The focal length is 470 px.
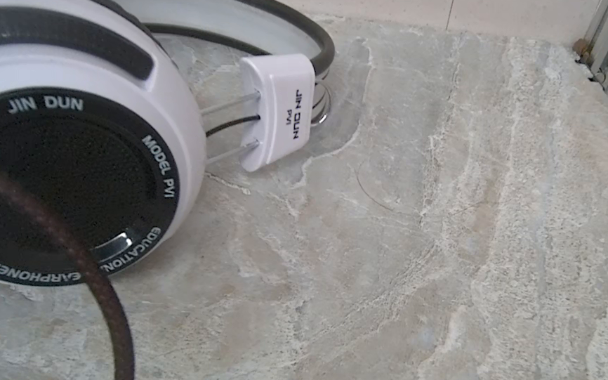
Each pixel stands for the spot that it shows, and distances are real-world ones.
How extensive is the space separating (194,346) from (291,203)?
0.275ft

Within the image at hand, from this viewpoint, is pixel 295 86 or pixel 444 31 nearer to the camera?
pixel 295 86

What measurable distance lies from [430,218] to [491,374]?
3.38 inches

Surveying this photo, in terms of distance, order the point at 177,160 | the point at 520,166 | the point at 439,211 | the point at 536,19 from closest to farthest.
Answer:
the point at 177,160, the point at 439,211, the point at 520,166, the point at 536,19

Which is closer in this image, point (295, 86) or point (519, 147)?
point (295, 86)

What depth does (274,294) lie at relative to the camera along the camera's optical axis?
0.21m

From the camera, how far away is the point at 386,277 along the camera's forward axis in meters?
0.21

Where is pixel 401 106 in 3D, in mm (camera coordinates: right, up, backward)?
(67, 50, -316)

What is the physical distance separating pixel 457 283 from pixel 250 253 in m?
0.10

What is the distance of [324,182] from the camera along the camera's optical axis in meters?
0.26

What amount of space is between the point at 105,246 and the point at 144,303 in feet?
0.11

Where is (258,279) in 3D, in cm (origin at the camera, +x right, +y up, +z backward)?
(-1.8, -3.8, -21.2)

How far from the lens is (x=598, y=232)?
0.792 feet

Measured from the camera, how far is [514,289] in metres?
0.21

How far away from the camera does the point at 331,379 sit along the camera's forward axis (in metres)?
0.18

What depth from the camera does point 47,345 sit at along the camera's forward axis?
189 millimetres

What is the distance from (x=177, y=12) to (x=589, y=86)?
1.016ft

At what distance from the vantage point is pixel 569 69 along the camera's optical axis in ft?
1.23

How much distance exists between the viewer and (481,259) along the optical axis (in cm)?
22.4

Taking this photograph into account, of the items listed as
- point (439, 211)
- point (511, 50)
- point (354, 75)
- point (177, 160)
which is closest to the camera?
point (177, 160)

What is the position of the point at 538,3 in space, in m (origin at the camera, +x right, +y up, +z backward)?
(0.219, 0.161, -0.427)

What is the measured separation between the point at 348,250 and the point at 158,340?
0.288ft
